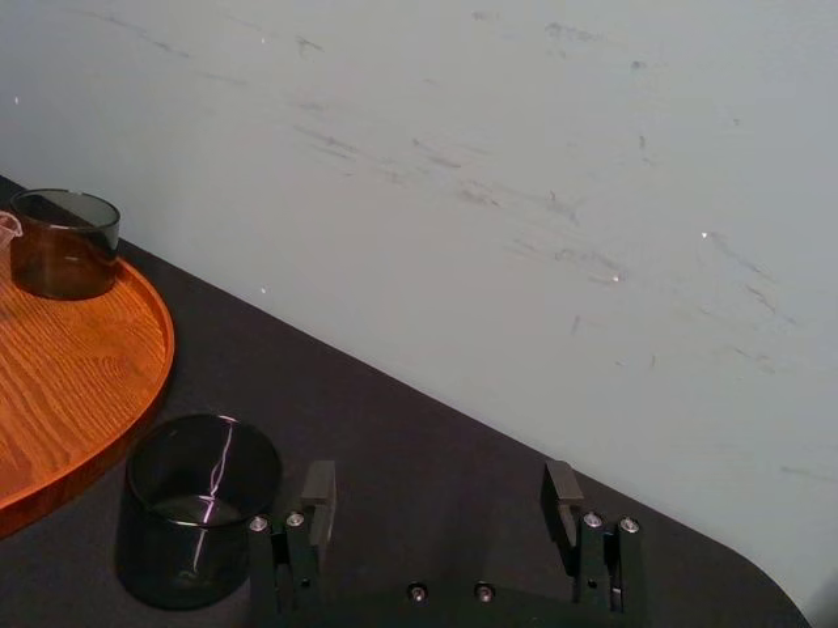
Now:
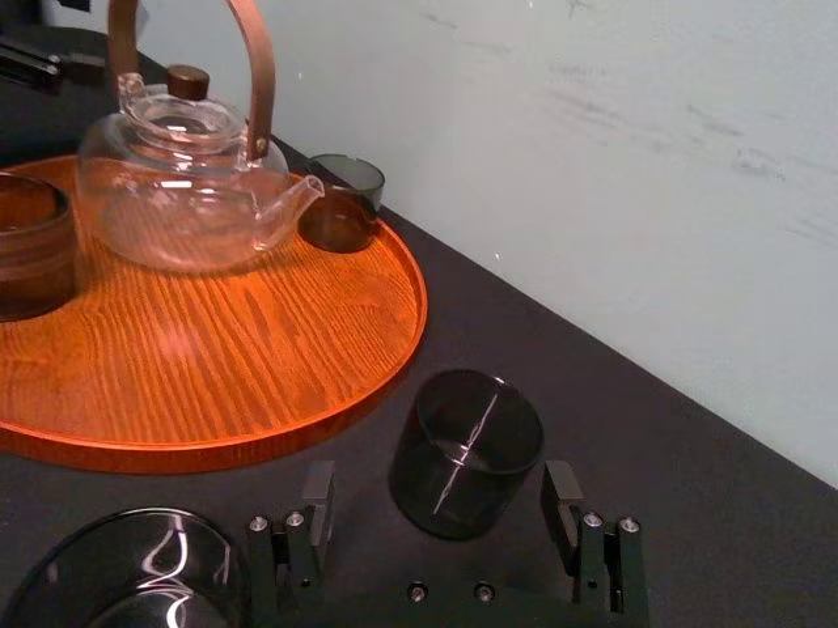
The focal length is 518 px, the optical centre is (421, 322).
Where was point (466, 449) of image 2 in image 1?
[210, 498]
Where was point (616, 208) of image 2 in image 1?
[367, 237]
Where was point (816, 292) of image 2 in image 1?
[536, 301]
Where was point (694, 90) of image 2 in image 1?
[417, 127]
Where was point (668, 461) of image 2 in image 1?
[433, 473]
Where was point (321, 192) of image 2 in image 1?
[18, 232]
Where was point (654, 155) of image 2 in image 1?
[392, 185]
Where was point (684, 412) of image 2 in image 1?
[449, 424]
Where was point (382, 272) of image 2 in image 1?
[125, 318]
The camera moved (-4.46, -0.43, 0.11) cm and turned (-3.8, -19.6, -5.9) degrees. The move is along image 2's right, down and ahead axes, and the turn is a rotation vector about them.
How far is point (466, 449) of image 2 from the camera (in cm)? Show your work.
Match in image 1: (210, 498)
Lens distortion: small
Without the rotation = (210, 498) rotated by (3.8, 19.6, 5.9) degrees = (386, 437)
Shift in x = 386 - 466 = -80 px
Pixels from centre = 386 - 421 = -35 px
Depth = (focal length * move right - pixels from centre * move ahead) / shift = (518 * (-4.46) - (-35) * 0.11) / (-80) = (-2310.28 - (-3.85)) / (-80) = -2306.43 / (-80) = 28.8 cm
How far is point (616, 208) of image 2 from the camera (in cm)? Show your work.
Match in image 1: (367, 237)
Lens distortion: small
Without the rotation = (367, 237) rotated by (3.8, 19.6, 5.9) degrees = (558, 202)
Shift in x = 558 - 616 = -58 px
Pixels from centre = 558 - 421 = 137 px
Depth = (focal length * move right - pixels from centre * move ahead) / shift = (518 * (-4.46) - 137 * 0.11) / (-58) = (-2310.28 - 15.07) / (-58) = -2325.35 / (-58) = 40.1 cm
